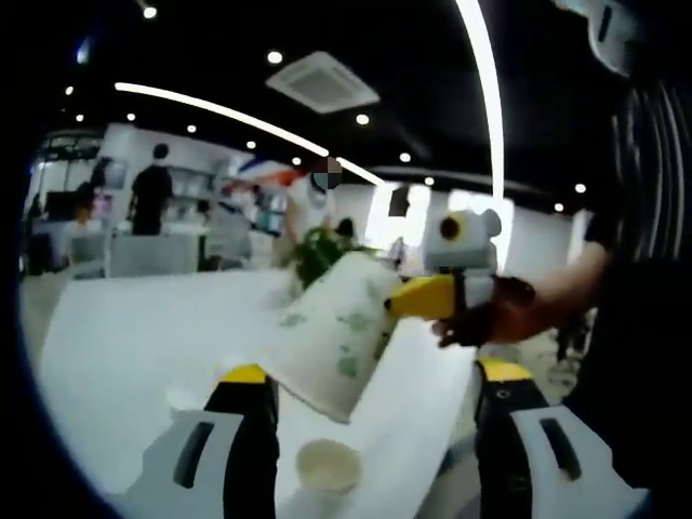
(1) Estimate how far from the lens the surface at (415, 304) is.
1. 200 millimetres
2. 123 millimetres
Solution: 2
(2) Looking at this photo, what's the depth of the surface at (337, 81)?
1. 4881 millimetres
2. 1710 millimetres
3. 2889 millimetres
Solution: 2
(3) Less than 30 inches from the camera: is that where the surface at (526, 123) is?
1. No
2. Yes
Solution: 1
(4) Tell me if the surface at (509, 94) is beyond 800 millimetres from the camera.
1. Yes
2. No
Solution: 1
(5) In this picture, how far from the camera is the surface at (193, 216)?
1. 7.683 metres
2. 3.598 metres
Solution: 2
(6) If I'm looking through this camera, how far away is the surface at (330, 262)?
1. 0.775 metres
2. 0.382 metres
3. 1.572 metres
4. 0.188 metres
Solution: 1
